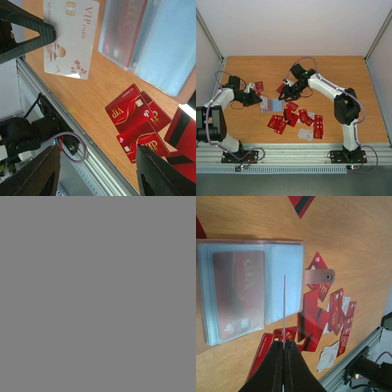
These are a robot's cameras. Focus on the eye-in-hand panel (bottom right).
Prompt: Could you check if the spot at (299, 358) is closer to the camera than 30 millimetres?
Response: no

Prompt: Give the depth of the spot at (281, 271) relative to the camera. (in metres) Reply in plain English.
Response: The spot at (281, 271) appears at a camera distance of 0.194 metres.

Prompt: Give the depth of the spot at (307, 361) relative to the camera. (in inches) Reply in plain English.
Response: Relative to the camera, the spot at (307, 361) sits at a depth of 12.6 inches.

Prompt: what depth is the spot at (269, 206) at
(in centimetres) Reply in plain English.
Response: The depth of the spot at (269, 206) is 17.0 centimetres.

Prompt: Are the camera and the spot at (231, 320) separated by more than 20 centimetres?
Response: no

